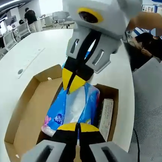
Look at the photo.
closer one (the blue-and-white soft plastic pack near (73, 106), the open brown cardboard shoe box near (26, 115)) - The blue-and-white soft plastic pack.
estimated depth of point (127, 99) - 10.5 inches.
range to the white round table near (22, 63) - 16.2 inches.
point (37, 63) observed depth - 15.5 inches.
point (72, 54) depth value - 5.0 inches.
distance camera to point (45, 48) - 19.2 inches.
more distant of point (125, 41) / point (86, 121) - Point (125, 41).
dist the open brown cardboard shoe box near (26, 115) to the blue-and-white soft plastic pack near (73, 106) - 7.5 inches.
